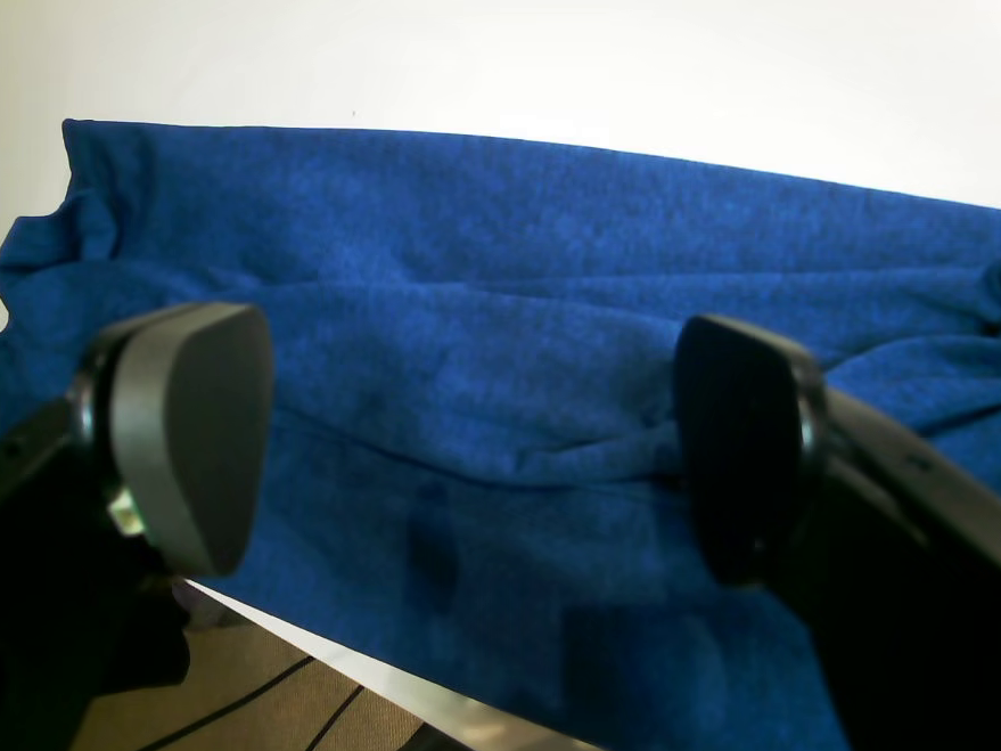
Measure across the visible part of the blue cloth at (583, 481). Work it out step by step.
Physical size ~ 21.1 cm
Endpoints: (544, 723), (636, 155)
Apparent size = sqrt((636 - 544)**2 + (723 - 155)**2) = 575 px
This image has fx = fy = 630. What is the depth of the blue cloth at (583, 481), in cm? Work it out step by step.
Distance = focal length * physical size / apparent size = 630 * 21.1 / 575 = 23.1 cm
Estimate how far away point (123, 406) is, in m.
0.07
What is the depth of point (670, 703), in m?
0.21
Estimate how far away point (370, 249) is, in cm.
26.6
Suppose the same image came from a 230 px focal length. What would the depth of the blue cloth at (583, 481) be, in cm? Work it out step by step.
Distance = focal length * physical size / apparent size = 230 * 21.1 / 575 = 8.4 cm
